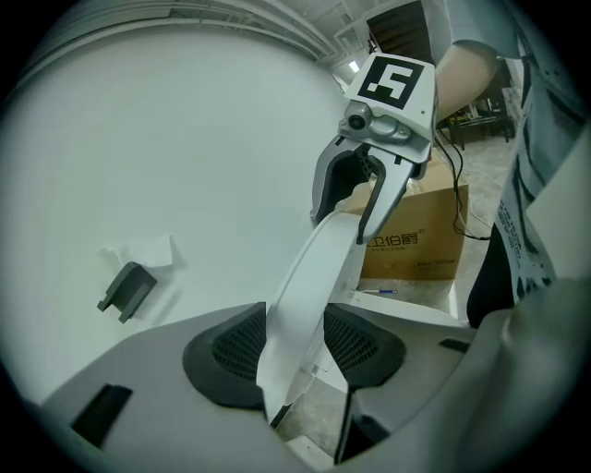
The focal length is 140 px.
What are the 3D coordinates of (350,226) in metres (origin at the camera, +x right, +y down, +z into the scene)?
(0.051, -0.008, 0.128)

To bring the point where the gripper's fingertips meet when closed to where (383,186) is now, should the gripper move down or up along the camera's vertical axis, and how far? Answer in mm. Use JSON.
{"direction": "up", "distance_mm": 102}

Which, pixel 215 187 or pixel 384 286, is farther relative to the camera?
pixel 384 286

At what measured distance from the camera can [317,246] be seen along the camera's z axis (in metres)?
0.116

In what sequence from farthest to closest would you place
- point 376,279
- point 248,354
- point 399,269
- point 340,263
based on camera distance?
point 376,279 > point 399,269 > point 340,263 > point 248,354

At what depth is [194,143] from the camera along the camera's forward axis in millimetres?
434

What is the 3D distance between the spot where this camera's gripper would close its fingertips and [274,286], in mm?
572

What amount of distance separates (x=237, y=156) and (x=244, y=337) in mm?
705

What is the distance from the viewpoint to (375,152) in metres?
0.124

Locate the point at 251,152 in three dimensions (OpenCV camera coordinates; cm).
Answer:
(-22.6, -41.6, 62.7)

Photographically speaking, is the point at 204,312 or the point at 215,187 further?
the point at 215,187

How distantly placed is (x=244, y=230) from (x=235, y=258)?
0.395 feet

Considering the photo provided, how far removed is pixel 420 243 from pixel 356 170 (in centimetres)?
68.6

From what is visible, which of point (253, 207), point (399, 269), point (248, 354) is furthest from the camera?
point (399, 269)

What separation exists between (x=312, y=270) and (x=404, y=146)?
0.148 m

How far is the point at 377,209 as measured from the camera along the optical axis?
0.125 m

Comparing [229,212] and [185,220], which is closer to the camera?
[185,220]

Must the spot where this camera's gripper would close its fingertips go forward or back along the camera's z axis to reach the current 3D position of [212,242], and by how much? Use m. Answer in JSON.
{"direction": "forward", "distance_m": 0.365}

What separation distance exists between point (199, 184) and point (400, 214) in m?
0.840

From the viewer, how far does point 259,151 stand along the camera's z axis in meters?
0.663

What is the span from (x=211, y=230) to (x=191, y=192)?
0.160 meters

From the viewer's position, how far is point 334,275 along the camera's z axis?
103mm

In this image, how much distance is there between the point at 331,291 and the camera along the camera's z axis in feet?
0.322

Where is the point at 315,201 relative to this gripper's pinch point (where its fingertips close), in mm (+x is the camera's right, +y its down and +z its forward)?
(15, -96, 62)

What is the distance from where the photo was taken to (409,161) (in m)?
0.104

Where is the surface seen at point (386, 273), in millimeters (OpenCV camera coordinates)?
(621, 267, 855)

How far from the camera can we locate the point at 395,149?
10.9cm
